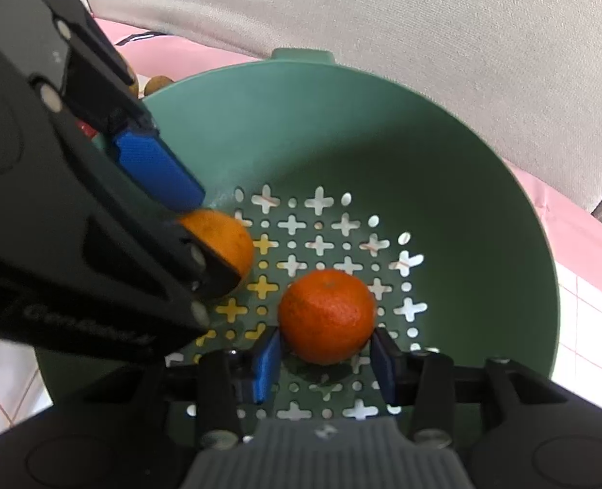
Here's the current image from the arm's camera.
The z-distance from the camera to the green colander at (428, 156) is seventeen centimetres.
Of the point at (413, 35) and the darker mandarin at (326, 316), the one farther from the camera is the point at (413, 35).
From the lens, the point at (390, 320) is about nineteen centimetres away.
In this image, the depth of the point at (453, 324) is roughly sixteen centimetres.
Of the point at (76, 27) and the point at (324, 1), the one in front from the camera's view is the point at (76, 27).
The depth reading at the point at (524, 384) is seven centimetres.
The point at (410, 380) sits nine centimetres from the camera.
